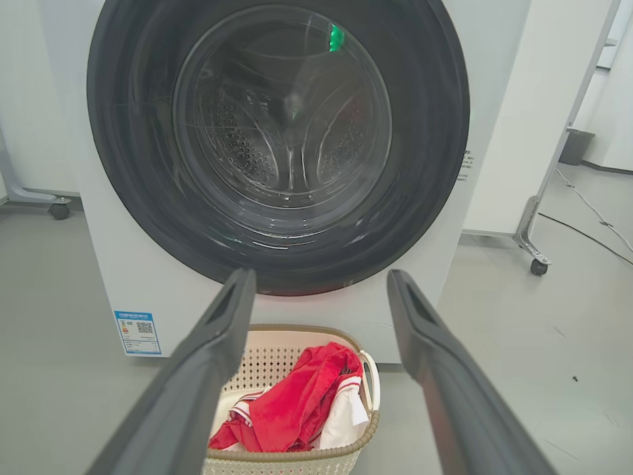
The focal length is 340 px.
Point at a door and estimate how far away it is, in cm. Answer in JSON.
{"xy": [280, 135], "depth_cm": 48.3}
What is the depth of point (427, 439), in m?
0.542
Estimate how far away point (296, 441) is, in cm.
44.3
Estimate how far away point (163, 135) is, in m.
0.434
